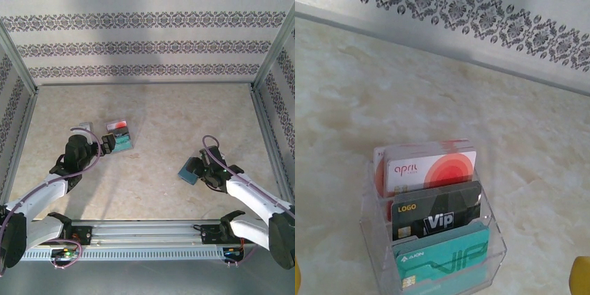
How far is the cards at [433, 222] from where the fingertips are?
around 5.4 inches

